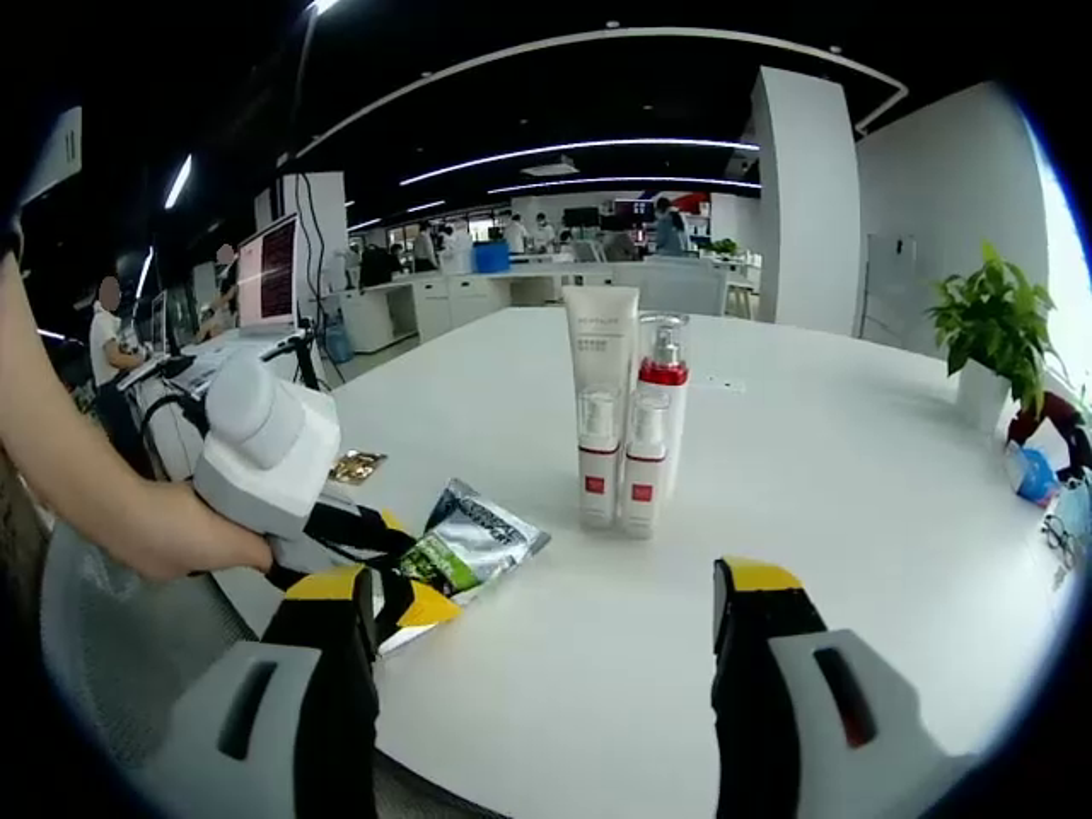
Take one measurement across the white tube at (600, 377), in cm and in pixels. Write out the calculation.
True span ~ 19.1 cm
Opposite edges: (600, 287), (600, 526)
Apparent span = 526 - 287 = 239 px
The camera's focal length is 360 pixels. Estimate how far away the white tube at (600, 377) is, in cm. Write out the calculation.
Distance = focal length * true span / apparent span = 360 * 19.1 / 239 = 28.8 cm
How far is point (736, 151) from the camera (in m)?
3.712
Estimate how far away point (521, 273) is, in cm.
260.3
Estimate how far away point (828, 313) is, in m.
1.943
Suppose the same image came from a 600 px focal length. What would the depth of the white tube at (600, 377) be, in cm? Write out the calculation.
Distance = focal length * true span / apparent span = 600 * 19.1 / 239 = 47.9 cm
